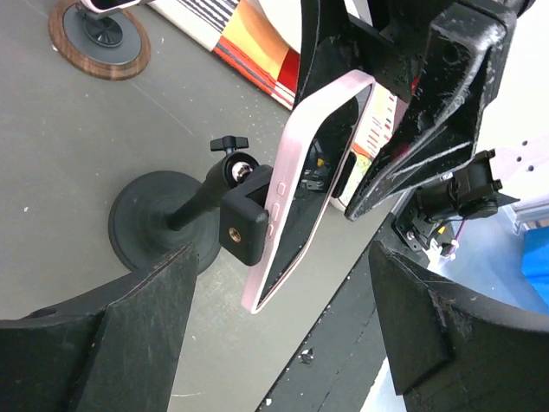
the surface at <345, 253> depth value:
469 millimeters.
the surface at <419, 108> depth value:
150 millimeters.
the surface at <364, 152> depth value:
533 millimeters.
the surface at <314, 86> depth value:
211 millimeters.
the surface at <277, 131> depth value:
455 millimeters.
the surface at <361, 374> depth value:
422 millimeters.
